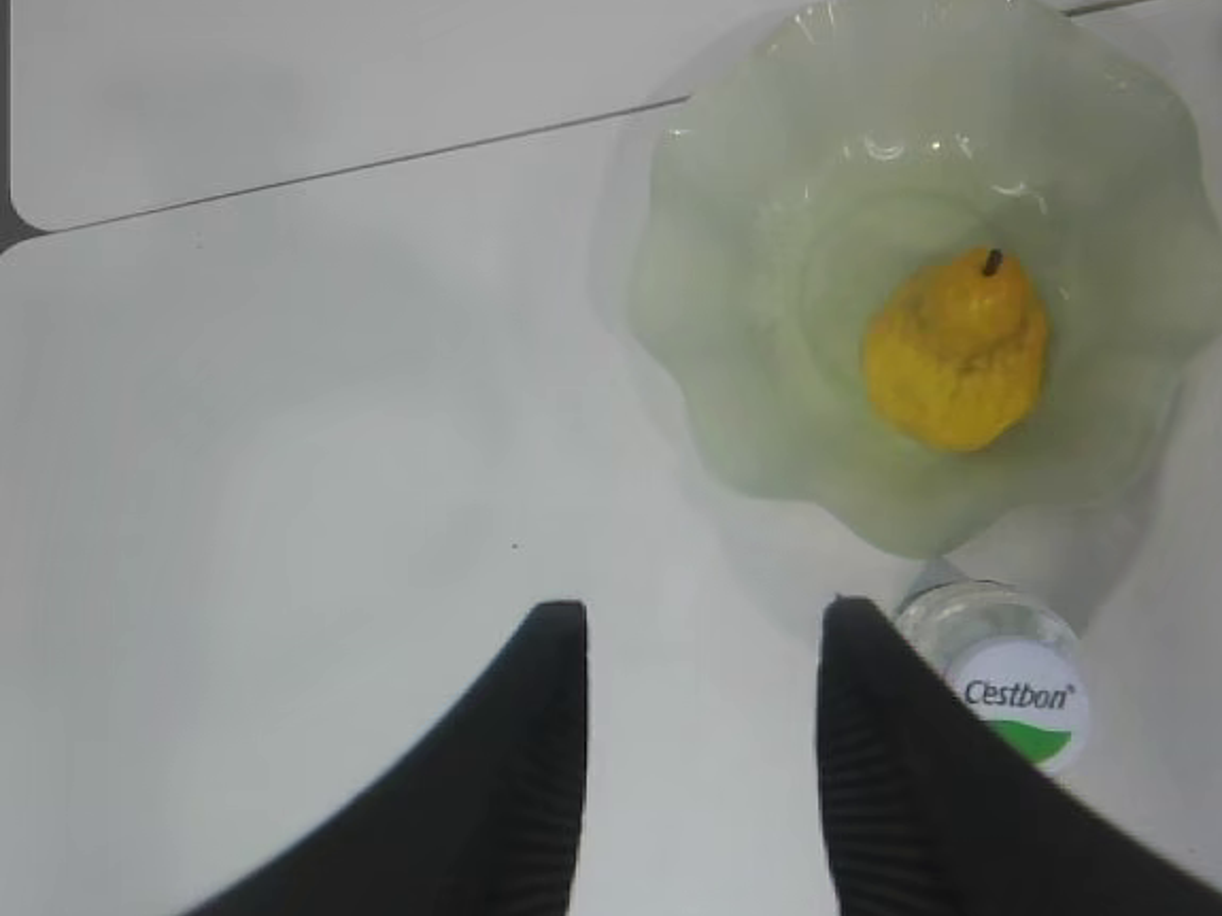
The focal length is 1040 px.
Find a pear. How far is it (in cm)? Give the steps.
Location: (957, 351)
Endpoints: (879, 415), (1036, 295)
Span in pixels = sqrt((1036 - 879)**2 + (415 - 295)**2) = 198 px
Actual span ~ 7.2 cm
Depth = focal length * actual span / span in pixels = 1040 * 7.2 / 198 = 37.8 cm
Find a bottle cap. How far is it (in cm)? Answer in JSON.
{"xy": [1016, 696], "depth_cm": 23.7}
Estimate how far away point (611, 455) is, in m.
0.45
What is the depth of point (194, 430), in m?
0.49
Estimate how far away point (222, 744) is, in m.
0.46
